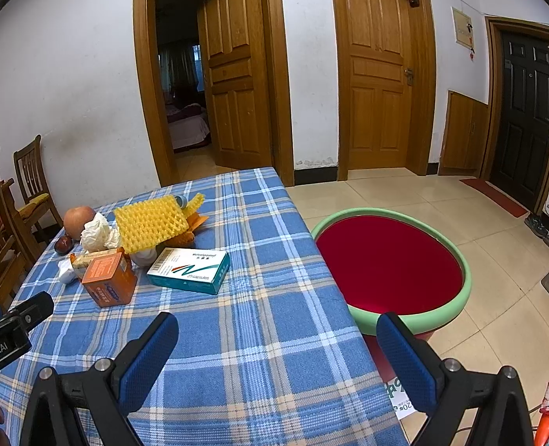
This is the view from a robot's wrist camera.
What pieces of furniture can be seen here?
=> A table and wooden chairs
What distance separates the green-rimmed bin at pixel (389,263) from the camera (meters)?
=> Its depth is about 0.416 m.
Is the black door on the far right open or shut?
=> Shut
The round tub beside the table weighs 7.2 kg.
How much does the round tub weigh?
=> 7.2 kg
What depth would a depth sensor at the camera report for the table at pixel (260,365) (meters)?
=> Somewhere near 0.169 m.
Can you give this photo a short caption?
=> A gripper faces a table with a checked cloth and a pile of small items, next to a round tub.
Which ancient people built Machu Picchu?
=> The Inca
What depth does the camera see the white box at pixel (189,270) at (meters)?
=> It's 0.246 m away.
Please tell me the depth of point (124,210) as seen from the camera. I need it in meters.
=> I'd say 0.234 m.
